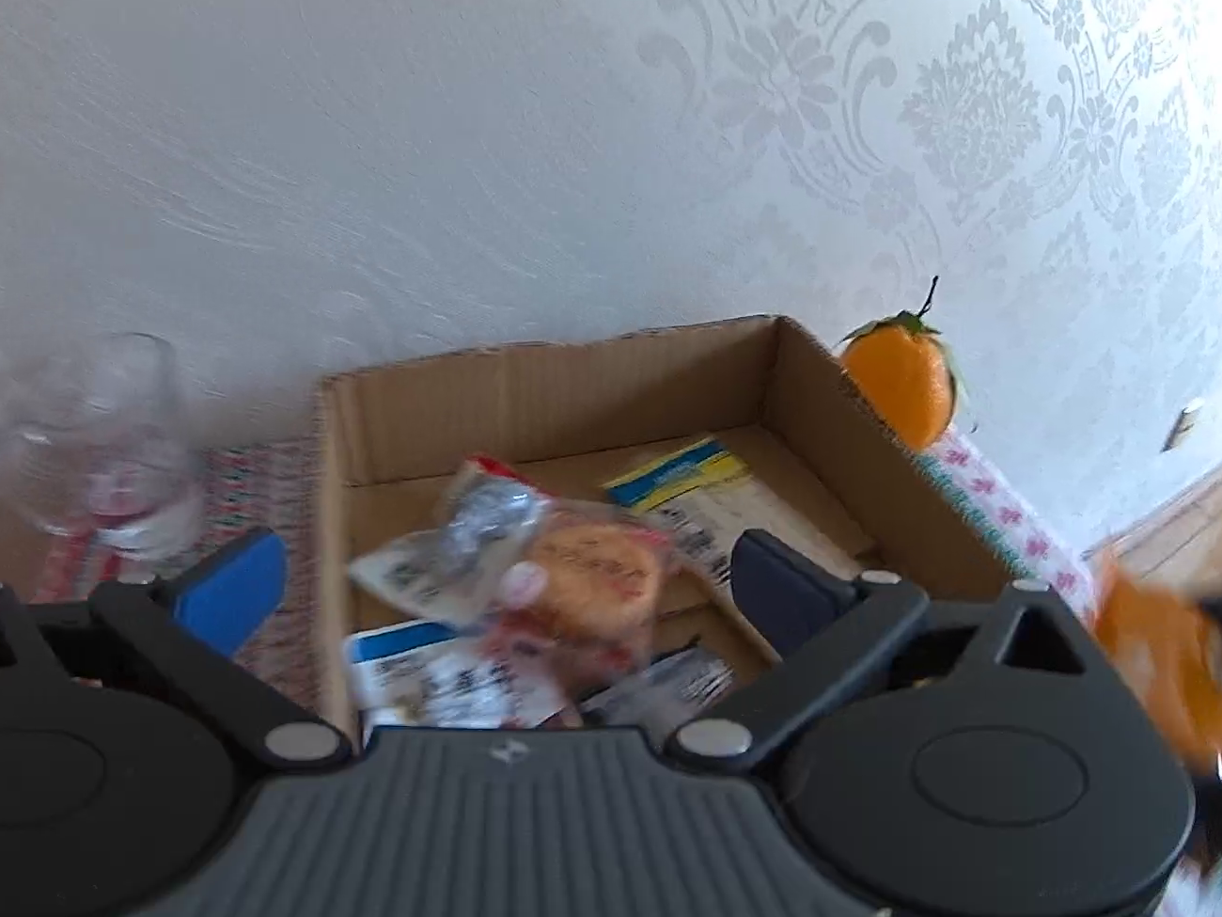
Query: What's the z-distance of the cardboard box from the camera?
[A] 52.5 cm
[B] 36.5 cm
Result: [B] 36.5 cm
Query: Let's figure out how wide the biscuit packet near (x=575, y=606) is.
[A] 6.2 cm
[B] 2.9 cm
Result: [A] 6.2 cm
Query: Determine whether the biscuit packet near (x=575, y=606) or the orange fruit near (x=900, y=363) is closer to the camera.
[A] the biscuit packet
[B] the orange fruit
Result: [A] the biscuit packet
